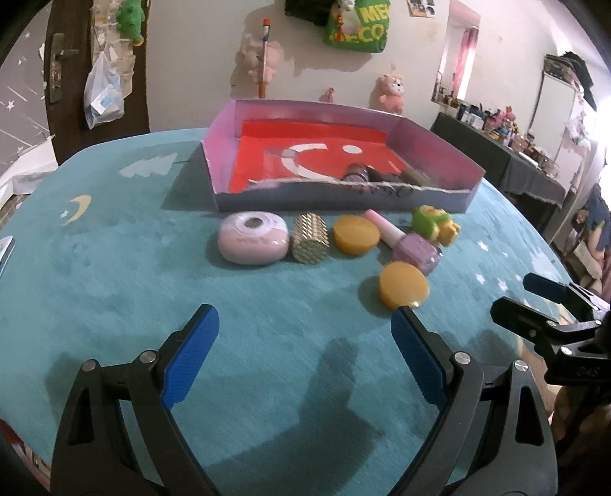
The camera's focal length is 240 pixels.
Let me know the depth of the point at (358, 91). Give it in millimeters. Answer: 1131 mm.
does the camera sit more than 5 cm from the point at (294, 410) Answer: Yes.
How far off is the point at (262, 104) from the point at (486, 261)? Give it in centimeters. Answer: 38.0 cm.
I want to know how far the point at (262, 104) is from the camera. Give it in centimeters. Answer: 32.6 cm.
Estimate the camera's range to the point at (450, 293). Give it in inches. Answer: 6.5 in.
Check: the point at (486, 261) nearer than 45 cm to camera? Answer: Yes.
